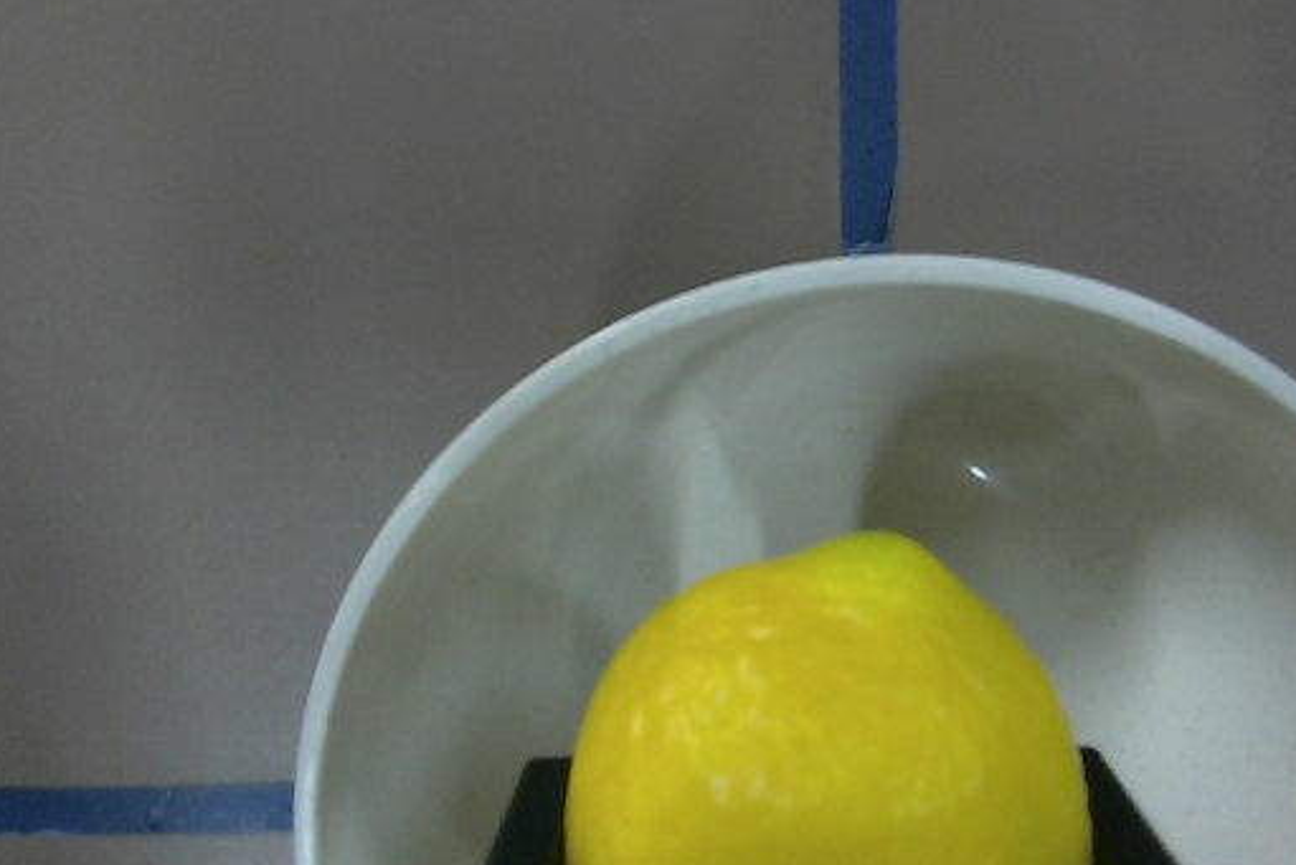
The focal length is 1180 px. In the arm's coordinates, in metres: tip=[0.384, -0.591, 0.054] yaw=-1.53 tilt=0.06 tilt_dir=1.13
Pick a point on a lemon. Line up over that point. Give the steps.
Lemon: pixel (830, 792)
Spot straight below the gripper: (807, 810)
Error right in the picture ~ 0.003 m
Error up in the picture ~ 0.013 m
Picture right, in the arm's axes = (cos(yaw), sin(yaw)) = (cos(-1.53), sin(-1.53)) = (0.041, -0.999)
Picture up, in the arm's axes = (-sin(yaw), cos(yaw)) = (0.999, 0.041)
Move = error right * picture right + error up * picture up = 0.003 * (0.041, -0.999) + 0.013 * (0.999, 0.041) = (0.013, -0.002) m
Goal = tip + move = (0.384, -0.591) + (0.013, -0.002) = (0.397, -0.593) m
Length of the move = sqrt(0.013**2 + (-0.002)**2) = 0.013 m
Lined up already (within 0.02 m)? 0.013 < 0.02, so yes
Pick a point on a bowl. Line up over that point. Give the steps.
Bowl: pixel (683, 435)
Spot straight below the gripper: (807, 810)
Error right in the picture ~ -0.020 m
Error up in the picture ~ 0.046 m
Picture right, in the arm's axes = (cos(yaw), sin(yaw)) = (cos(-1.53), sin(-1.53)) = (0.041, -0.999)
Picture up, in the arm's axes = (-sin(yaw), cos(yaw)) = (0.999, 0.041)
Move = error right * picture right + error up * picture up = -0.020 * (0.041, -0.999) + 0.046 * (0.999, 0.041) = (0.045, 0.022) m
Goal = tip + move = (0.384, -0.591) + (0.045, 0.022) = (0.429, -0.569) m
Length of the move = sqrt(0.045**2 + 0.022**2) = 0.050 m
Lined up already (within 0.02 m)? 0.050 >= 0.02, so no
